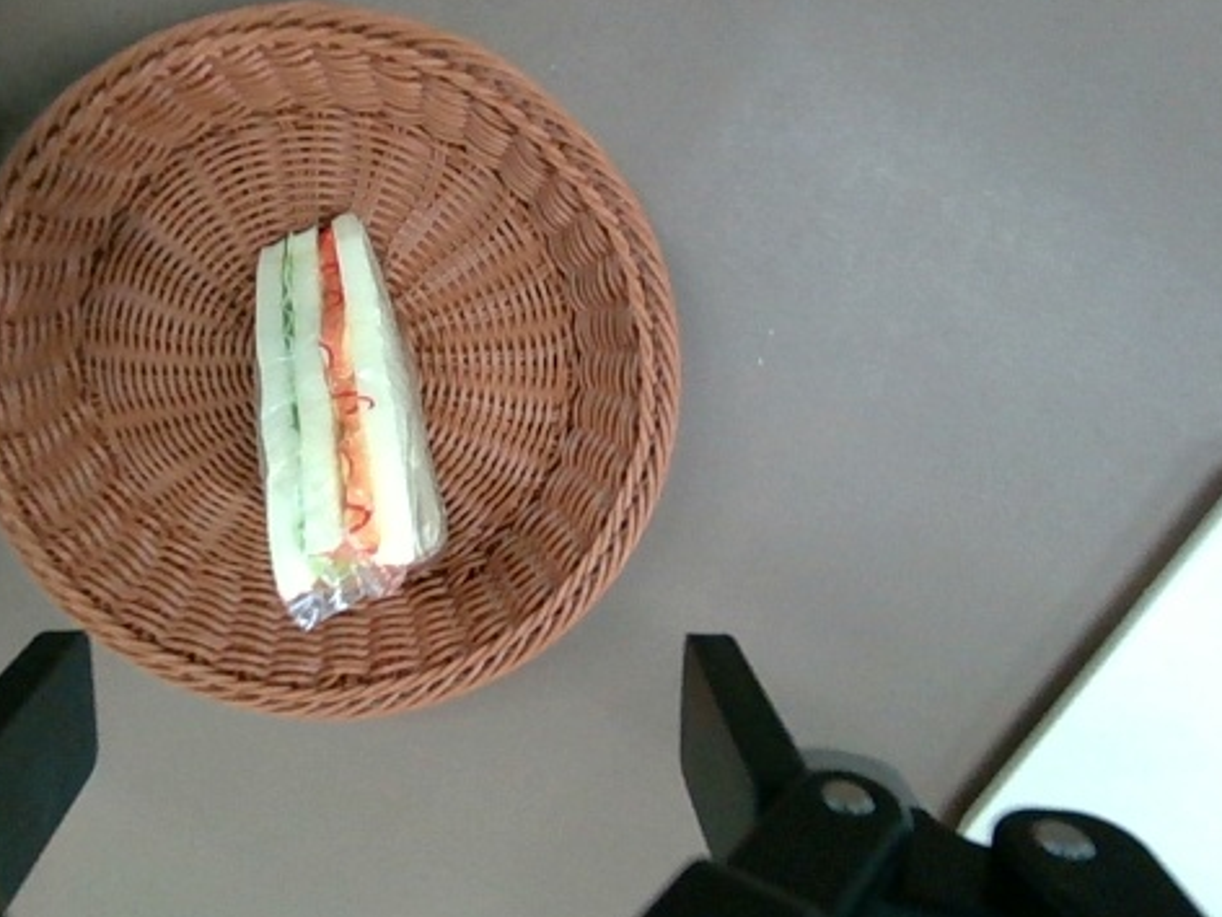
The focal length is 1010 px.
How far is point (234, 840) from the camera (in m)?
0.509
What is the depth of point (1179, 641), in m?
0.474
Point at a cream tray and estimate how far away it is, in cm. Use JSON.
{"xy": [1192, 703], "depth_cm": 48.1}
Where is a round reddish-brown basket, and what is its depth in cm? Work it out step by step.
Pixel: (102, 211)
Edge pixels: (315, 6), (315, 716)
Size in the image = 716 − 6 = 710 px
Actual size ≈ 29.1 cm
Distance = focal length × actual size ÷ size in the image = 1010 × 29.1 ÷ 710 = 41.4 cm
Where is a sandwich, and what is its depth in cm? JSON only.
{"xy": [340, 418], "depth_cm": 35.9}
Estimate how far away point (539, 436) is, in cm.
44.5
